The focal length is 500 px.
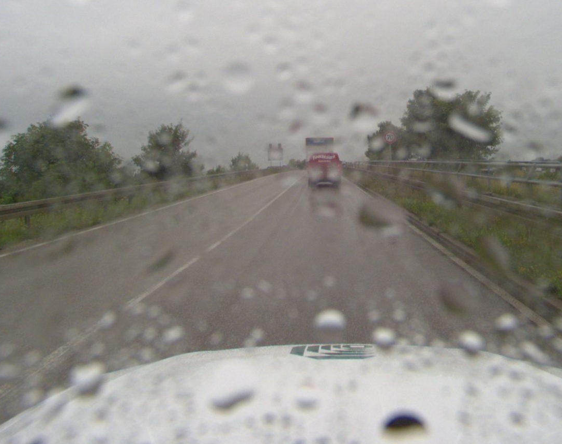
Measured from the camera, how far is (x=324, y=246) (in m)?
8.72

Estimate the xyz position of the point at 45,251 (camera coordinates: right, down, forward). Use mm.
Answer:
(-4070, 460, 9345)

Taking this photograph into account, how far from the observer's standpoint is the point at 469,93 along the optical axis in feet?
99.4

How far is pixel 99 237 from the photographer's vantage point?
11.0 metres

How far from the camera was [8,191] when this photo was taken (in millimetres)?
20811

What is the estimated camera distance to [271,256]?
26.6 feet

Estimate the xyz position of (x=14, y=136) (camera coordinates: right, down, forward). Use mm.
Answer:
(-10927, -3574, 21524)

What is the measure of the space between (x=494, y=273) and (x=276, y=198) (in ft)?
46.0

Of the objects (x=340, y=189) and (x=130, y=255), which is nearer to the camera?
(x=130, y=255)

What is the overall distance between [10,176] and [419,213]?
1801 centimetres

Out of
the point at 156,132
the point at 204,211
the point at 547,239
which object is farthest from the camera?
the point at 156,132

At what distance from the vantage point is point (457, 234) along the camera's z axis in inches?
347

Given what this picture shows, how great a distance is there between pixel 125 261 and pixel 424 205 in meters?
7.21

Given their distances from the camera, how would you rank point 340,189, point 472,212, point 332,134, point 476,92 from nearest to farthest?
point 472,212
point 340,189
point 476,92
point 332,134

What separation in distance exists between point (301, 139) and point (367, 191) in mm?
22447

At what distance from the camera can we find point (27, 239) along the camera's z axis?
37.5 feet

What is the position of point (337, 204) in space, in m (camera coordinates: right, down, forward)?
(3.14, -0.96, 26.93)

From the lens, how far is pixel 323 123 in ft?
145

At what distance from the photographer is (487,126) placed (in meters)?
29.3

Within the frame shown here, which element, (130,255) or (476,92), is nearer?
(130,255)

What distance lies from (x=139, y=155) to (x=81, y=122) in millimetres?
15322

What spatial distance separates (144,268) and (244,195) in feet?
47.2

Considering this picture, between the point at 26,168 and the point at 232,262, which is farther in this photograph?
the point at 26,168
